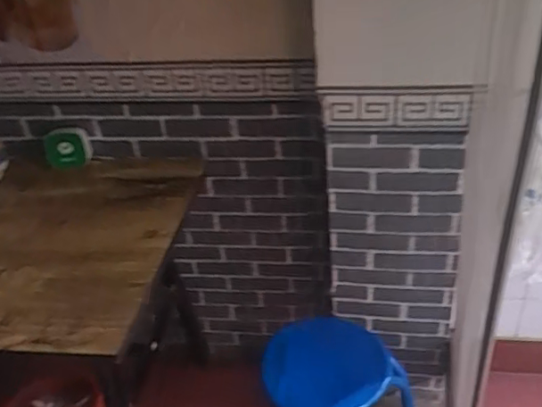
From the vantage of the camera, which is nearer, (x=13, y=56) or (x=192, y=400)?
(x=13, y=56)

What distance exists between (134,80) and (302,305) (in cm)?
76.7

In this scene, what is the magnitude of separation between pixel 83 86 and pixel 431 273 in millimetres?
890

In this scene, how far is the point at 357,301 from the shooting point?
4.584 ft

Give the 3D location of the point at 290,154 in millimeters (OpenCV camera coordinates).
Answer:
(43, -109, 1225)

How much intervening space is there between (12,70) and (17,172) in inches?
9.18

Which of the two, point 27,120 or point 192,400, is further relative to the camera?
point 192,400

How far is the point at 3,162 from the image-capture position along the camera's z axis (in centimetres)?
129.2

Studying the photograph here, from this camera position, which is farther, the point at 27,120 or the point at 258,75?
the point at 27,120

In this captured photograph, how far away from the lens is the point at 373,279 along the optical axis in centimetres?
133.9

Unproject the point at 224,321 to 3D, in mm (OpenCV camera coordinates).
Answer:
(-141, 358, 1670)

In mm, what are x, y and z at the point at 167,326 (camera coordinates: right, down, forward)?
(-320, 379, 1713)

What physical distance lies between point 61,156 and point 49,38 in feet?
0.94

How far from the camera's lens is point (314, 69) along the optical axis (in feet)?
3.49

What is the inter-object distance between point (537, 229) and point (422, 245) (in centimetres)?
26.9

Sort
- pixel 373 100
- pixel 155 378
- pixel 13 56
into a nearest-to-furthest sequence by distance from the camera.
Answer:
pixel 373 100 < pixel 13 56 < pixel 155 378

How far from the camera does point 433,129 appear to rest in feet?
3.57

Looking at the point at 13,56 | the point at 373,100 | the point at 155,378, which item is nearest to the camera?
the point at 373,100

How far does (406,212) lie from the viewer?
1.22 meters

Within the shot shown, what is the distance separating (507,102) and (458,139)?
118 millimetres

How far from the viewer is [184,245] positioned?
1.49 metres

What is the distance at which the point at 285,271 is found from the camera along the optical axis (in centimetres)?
148.4

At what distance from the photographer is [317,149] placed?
1.15 metres
